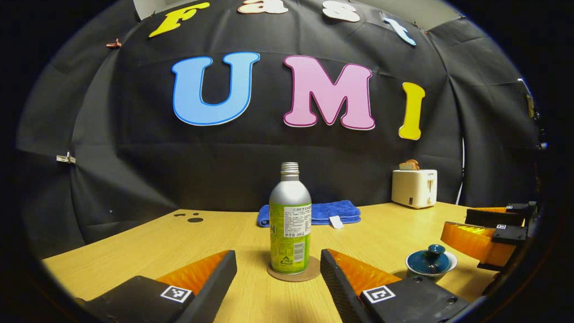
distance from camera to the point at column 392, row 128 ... 660 millimeters.
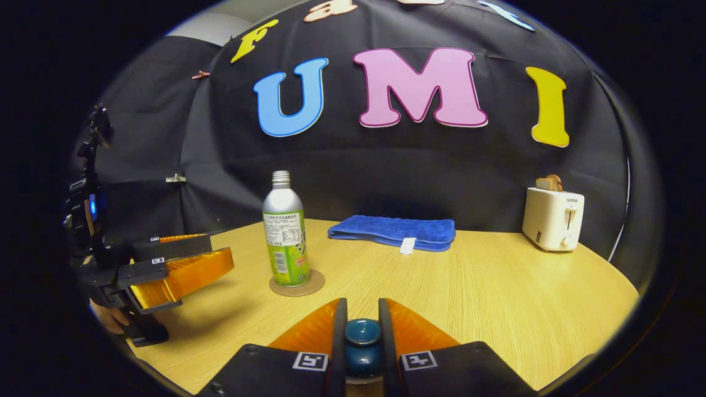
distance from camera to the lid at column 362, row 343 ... 81 millimeters.
